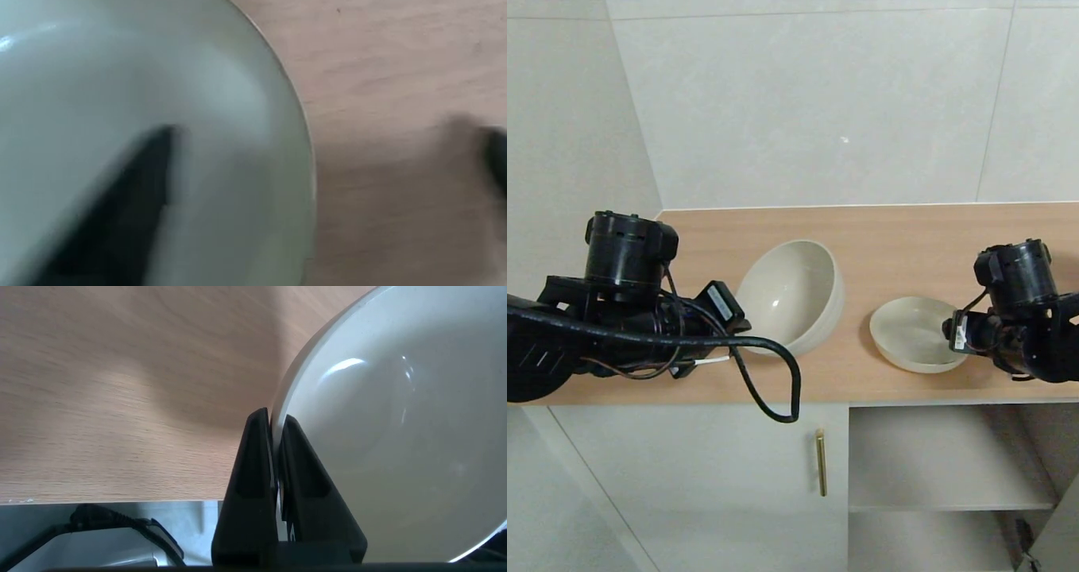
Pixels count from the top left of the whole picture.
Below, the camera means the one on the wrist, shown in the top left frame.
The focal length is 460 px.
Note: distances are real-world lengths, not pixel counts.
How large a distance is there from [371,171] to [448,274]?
0.116 ft

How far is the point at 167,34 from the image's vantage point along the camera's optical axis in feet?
0.491

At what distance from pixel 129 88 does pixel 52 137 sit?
29 millimetres

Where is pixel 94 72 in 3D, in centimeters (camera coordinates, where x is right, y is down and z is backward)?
(-5.2, -2.3, -15.5)

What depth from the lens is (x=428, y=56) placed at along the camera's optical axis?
138 mm

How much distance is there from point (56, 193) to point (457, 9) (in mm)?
139

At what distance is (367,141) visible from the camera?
5.24 inches

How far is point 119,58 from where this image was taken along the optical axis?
0.154 metres

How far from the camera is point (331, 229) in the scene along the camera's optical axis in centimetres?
12.7

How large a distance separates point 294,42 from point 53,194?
9.0 cm

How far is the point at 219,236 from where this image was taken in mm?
134

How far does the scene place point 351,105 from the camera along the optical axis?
138 millimetres

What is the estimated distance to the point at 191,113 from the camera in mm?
145

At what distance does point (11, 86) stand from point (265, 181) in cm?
9.2

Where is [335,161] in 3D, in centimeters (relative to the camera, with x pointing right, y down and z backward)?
(2.4, 0.5, -13.3)

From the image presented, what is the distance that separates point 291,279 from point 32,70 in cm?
10.9

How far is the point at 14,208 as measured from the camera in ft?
0.486

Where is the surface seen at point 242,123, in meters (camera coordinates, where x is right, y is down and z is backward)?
(-0.003, -0.006, -0.139)
